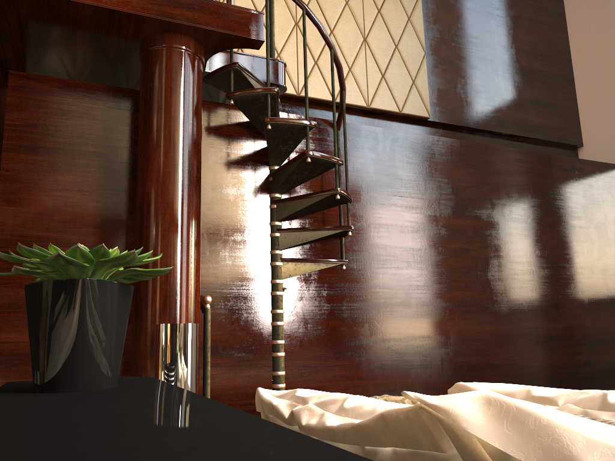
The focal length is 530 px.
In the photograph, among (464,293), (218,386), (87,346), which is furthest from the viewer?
(464,293)

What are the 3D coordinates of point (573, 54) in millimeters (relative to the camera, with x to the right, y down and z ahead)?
(2697, -1789, 5406)

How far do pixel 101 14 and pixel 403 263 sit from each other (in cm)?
218

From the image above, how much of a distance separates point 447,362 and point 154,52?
2.49m

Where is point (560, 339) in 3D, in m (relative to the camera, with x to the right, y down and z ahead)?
(1.82, 0.78, 3.82)

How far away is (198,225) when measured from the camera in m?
2.56

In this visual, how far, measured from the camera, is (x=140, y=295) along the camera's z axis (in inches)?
94.4

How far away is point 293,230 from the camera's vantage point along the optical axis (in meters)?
3.04

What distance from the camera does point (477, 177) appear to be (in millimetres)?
3789

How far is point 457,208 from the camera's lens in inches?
144

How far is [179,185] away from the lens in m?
2.49

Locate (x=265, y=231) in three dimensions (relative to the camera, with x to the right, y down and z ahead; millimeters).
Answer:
(-239, 5, 3046)

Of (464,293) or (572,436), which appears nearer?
(572,436)

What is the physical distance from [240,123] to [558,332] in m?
2.68

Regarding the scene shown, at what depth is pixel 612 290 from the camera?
4.14m

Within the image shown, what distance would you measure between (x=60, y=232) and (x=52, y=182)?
0.82 ft

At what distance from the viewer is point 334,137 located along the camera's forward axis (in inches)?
115

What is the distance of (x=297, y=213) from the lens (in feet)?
9.97

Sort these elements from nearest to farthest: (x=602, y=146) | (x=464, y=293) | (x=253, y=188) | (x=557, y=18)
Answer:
1. (x=253, y=188)
2. (x=464, y=293)
3. (x=602, y=146)
4. (x=557, y=18)

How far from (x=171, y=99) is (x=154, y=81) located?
13 centimetres

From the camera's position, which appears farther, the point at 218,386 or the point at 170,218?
the point at 218,386

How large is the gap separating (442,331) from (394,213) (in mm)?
818
